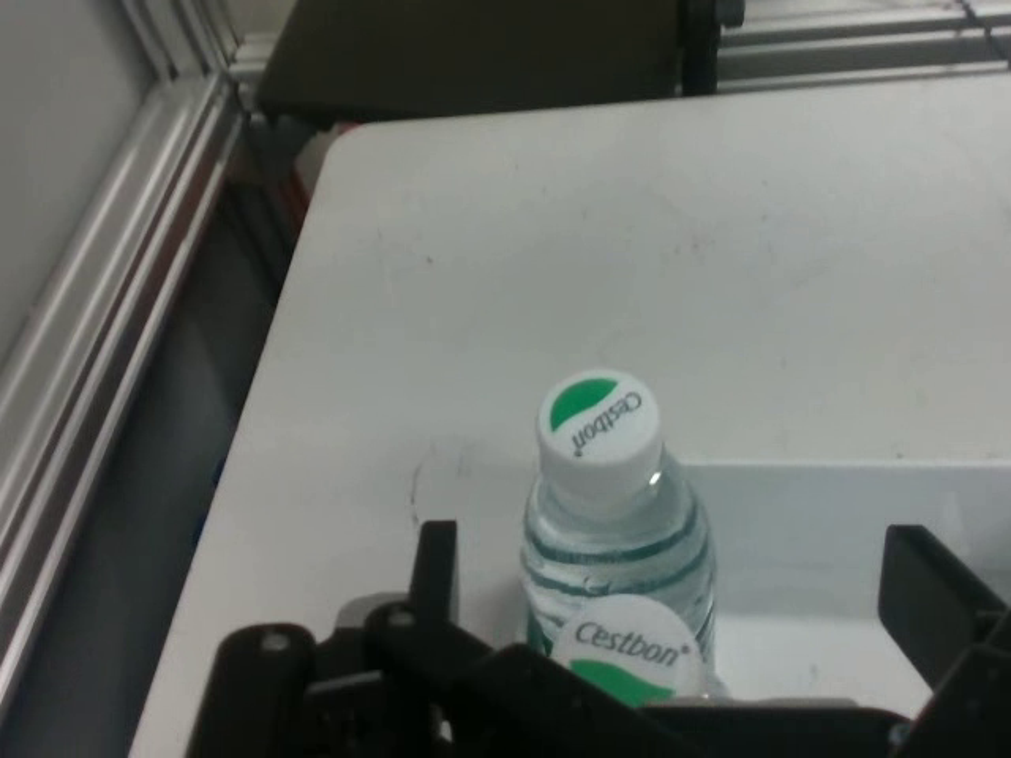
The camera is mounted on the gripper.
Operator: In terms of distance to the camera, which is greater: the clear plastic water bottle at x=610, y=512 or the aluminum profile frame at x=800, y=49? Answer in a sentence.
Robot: The aluminum profile frame is the farther one.
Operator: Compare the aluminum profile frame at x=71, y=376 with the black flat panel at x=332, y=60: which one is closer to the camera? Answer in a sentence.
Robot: I'd say the aluminum profile frame.
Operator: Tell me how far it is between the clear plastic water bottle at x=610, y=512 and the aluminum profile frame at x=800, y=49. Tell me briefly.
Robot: Just about 0.603 metres.
